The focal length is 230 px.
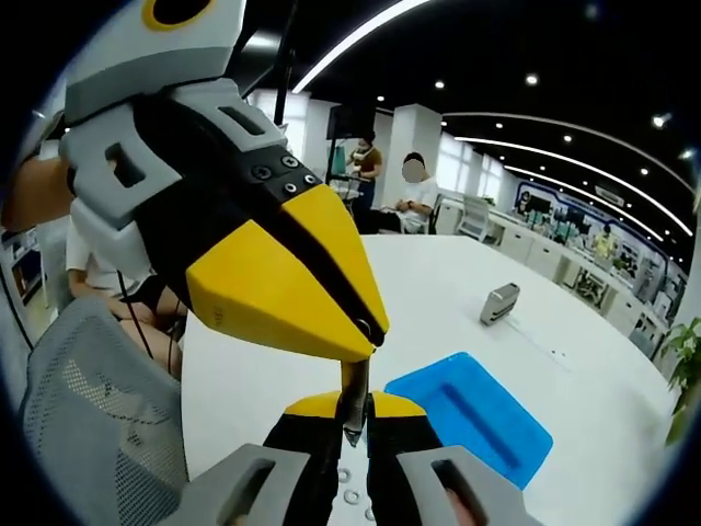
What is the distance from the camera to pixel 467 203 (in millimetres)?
2518

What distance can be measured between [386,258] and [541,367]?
47.3cm

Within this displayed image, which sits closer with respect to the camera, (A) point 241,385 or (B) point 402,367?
(A) point 241,385

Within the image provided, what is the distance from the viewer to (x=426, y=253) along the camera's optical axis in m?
0.71

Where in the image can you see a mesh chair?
(89, 429)

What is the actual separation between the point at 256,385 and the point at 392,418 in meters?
0.21

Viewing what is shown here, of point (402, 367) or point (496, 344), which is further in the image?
point (496, 344)

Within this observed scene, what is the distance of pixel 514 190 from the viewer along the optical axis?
4.95 metres

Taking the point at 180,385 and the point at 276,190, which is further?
the point at 180,385

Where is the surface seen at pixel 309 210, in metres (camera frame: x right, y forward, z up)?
(-0.012, 0.061, 0.018)

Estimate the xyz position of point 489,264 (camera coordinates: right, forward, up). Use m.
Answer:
(0.484, 0.727, 0.045)

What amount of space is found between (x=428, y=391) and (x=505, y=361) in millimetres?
172

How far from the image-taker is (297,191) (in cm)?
6.1

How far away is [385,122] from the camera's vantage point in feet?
12.29

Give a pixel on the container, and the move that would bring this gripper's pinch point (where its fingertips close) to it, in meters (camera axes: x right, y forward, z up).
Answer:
(471,421), offset (0.134, 0.081, -0.106)

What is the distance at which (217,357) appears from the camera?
24.9 centimetres

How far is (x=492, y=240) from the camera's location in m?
2.48

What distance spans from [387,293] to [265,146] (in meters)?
0.41

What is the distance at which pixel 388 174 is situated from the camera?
3.67m
